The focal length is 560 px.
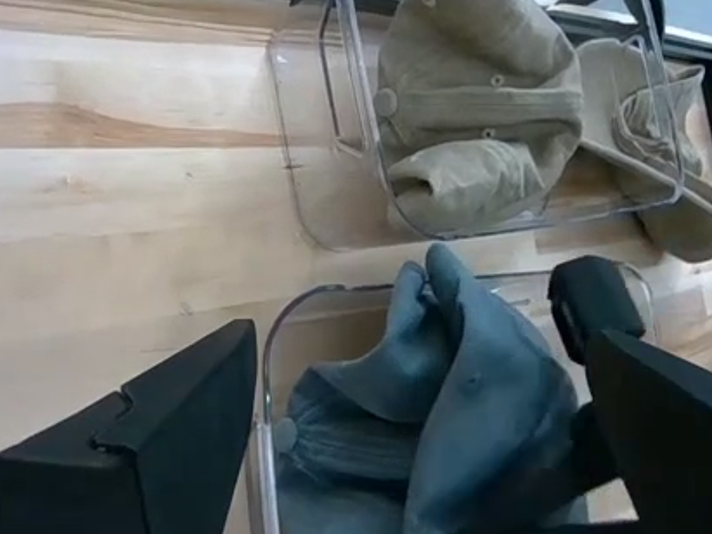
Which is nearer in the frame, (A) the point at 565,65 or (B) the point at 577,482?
(B) the point at 577,482

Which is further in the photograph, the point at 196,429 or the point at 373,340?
the point at 373,340

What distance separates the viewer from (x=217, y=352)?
0.292ft

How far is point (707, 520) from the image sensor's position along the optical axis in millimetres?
73

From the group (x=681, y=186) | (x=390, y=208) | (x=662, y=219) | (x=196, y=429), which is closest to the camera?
(x=196, y=429)

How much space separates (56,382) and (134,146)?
0.120 m

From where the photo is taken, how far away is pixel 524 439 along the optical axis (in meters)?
0.219

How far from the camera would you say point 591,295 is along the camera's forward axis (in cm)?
22.6

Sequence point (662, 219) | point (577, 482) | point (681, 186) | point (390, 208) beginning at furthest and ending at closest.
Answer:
point (662, 219) > point (681, 186) > point (390, 208) > point (577, 482)

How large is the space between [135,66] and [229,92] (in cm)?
5.0

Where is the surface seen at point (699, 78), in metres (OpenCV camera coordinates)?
(0.333, -0.183, 0.517)

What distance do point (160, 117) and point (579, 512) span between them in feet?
0.899

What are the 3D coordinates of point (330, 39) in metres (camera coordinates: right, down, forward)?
(-0.012, -0.108, 0.266)

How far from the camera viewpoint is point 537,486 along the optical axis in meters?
0.215

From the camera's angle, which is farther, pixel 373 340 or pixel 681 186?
pixel 681 186

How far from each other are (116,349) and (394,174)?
0.161m

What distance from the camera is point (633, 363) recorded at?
8.9cm

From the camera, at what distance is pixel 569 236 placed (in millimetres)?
461

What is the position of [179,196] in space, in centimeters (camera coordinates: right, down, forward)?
(-9.3, -3.7, 30.2)

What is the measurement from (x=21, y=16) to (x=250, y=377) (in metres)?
0.265

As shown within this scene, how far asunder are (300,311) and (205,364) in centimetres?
24.4

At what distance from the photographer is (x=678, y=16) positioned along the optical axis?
7.578 feet

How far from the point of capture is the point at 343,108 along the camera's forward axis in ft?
0.857
